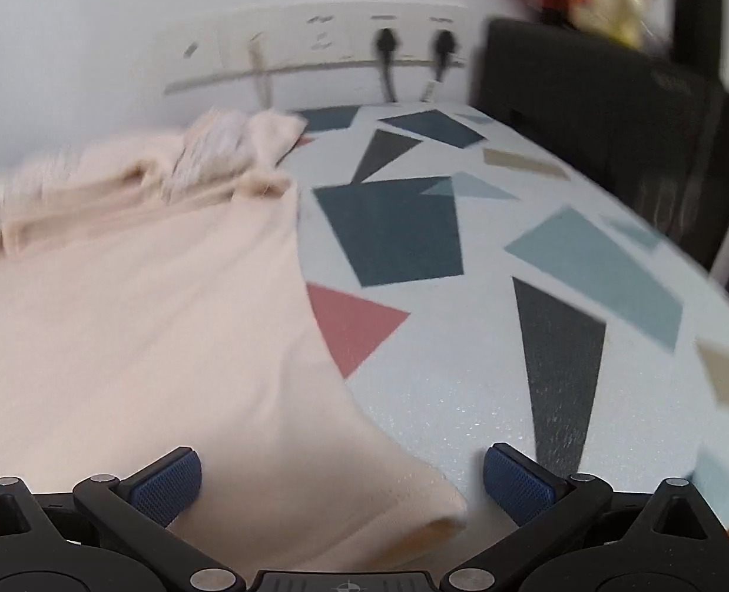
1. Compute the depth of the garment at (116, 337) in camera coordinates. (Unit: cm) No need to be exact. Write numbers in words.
twenty centimetres
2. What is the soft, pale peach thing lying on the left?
It is a piece of fabric that looks like a garment.
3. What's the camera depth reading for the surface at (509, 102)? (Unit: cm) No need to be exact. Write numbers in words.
fifty-two centimetres
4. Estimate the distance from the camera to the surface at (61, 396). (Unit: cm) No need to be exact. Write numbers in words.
seventeen centimetres
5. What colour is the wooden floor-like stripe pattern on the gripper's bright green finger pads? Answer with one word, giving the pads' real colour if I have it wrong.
Blue
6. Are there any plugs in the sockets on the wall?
Yes, there are black plugs in the wall sockets.
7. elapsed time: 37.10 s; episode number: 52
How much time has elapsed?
The elapsed time is 37.10 s.
